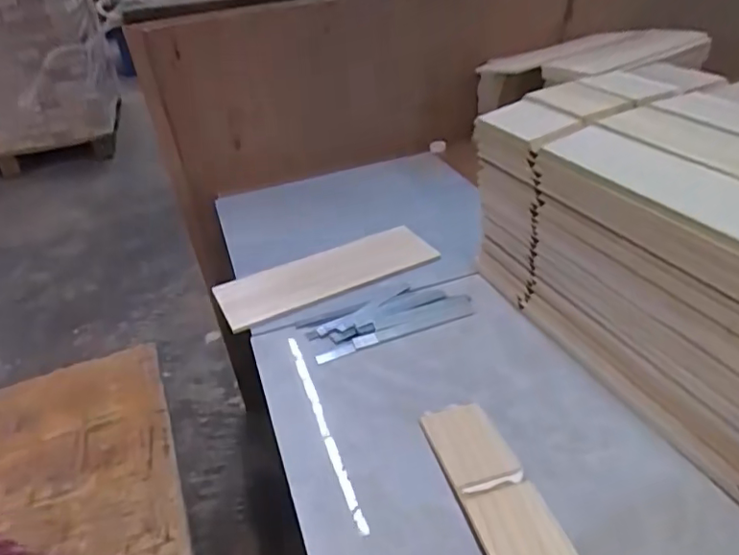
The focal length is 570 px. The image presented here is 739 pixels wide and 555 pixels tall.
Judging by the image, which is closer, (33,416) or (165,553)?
(165,553)

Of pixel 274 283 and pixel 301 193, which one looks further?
pixel 301 193

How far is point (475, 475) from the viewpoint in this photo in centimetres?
44.7

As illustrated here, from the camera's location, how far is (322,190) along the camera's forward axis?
0.990m

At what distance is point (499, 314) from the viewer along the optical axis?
2.093ft

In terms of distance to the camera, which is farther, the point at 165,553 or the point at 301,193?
the point at 301,193

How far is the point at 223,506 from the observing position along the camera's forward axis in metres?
1.266

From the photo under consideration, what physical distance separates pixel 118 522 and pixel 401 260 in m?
0.510

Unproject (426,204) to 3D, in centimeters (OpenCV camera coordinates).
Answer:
(10.7, -13.7, 106.3)

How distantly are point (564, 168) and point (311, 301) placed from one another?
13.21 inches

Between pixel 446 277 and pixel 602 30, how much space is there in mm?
681

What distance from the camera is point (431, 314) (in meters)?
0.646

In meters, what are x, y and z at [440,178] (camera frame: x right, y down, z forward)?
(0.131, -0.183, 1.054)

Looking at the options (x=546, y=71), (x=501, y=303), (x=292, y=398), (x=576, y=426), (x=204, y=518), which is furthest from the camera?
(x=204, y=518)

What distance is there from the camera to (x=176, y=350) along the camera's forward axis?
171.1 centimetres

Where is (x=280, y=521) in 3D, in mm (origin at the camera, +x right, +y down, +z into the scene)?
(-189, 521, 1198)

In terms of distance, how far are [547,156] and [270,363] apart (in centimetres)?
35.0

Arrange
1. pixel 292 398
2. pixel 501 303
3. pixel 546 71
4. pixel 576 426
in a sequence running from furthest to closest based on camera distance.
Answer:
pixel 546 71
pixel 501 303
pixel 292 398
pixel 576 426

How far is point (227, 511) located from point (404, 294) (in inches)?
33.14

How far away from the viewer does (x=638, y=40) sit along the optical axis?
0.983 m

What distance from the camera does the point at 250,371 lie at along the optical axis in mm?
1336

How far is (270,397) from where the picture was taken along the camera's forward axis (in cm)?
57.3

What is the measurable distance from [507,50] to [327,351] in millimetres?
694
